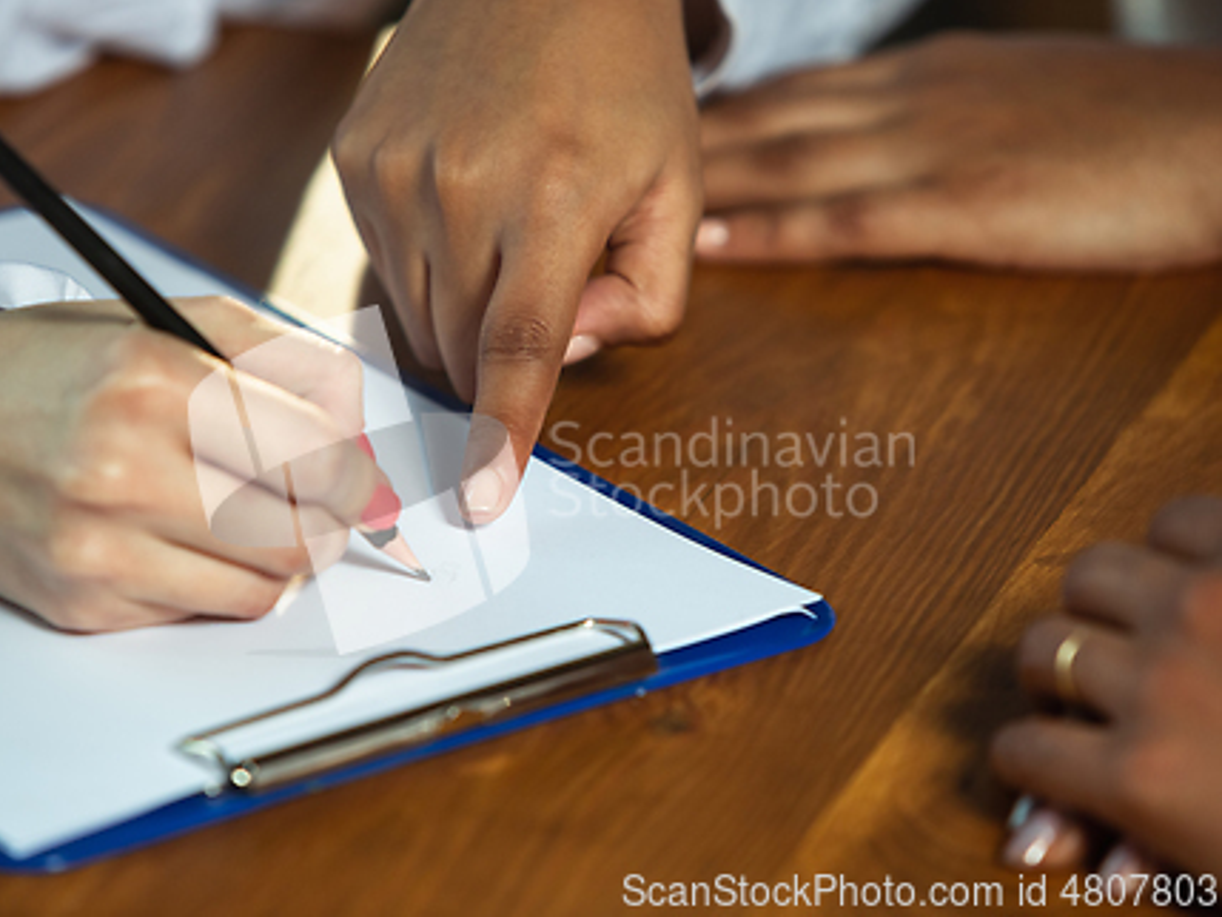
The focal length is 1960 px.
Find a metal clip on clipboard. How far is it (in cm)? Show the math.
Pixel: (431, 716)
Endpoints: (180, 750), (648, 647)
Span in pixels = √((648 − 180)² + (750 − 647)²) = 479 px
Physical span ≈ 11.1 cm
Distance = focal length × physical span ÷ span in pixels = 1960 × 11.1 ÷ 479 = 45.4 cm
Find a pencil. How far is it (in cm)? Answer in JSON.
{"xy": [103, 260], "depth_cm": 46.1}
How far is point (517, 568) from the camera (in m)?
0.51
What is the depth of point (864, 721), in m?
0.47
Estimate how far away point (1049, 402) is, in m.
0.59
